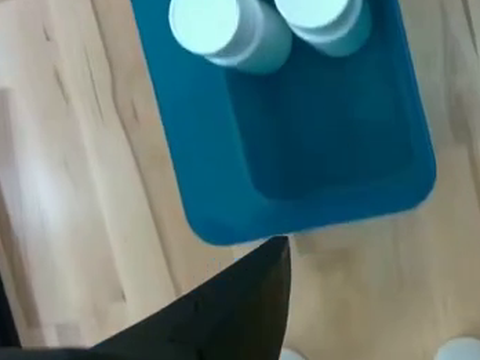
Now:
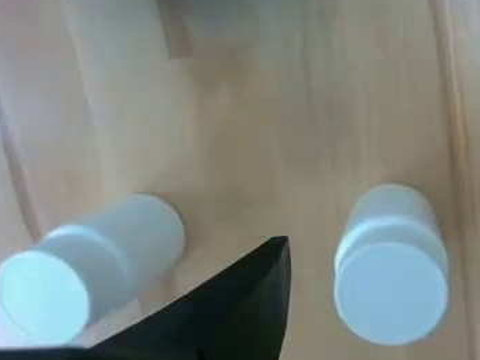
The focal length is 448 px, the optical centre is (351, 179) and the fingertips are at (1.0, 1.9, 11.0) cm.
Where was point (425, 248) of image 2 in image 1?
out of view
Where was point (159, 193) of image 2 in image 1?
[293, 347]
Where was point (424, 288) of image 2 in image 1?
out of view
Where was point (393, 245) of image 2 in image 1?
out of view
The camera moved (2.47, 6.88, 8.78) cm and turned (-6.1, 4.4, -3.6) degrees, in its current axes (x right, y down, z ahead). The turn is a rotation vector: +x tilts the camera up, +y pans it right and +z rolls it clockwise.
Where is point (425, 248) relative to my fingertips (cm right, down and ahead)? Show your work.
Match in image 1: out of view, so can't triangulate
Depth ≈ 14.0 cm
Right of the camera = (x - centre x) · depth / focal length = (425 - 351) · 14.0 / 448 = 2.3 cm
Down from the camera = (y - centre y) · depth / focal length = (248 - 179) · 14.0 / 448 = 2.2 cm
From the fingertips = (right, down, depth) - fingertips = (2.3, 2.2, 14.0) - (1.0, 1.9, 11.0) = (1.3, 0.3, 3.0) cm
Between the fingers? no
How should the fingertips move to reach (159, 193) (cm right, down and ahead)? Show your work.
Match in image 1: (293, 347)
Lens distortion: small
With the camera's turn undone = (293, 347) rotated by (6.1, -4.4, 3.6) degrees = (251, 291)
Parallax in y = 291 - 193 = 98 px
Pixels from centre = 291 - 179 = 112 px
Depth = (focal length · move down - pixels from centre · move ahead) / parallax = (448 · 6.88 - 112 · 8.78) / 98 = (3082.24 - 983.36) / 98 = 2098.88 / 98 = 21.4 cm
Right of the camera = (x - centre x) · depth / focal length = (159 - 351) · 21.4 / 448 = -9.2 cm
Down from the camera = (y - centre y) · depth / focal length = (193 - 179) · 21.4 / 448 = 0.7 cm
From the fingertips = (right, down, depth) - fingertips = (-9.2, 0.7, 21.4) - (1.0, 1.9, 11.0) = (-10.2, -1.2, 10.4) cm
Between the fingers? no
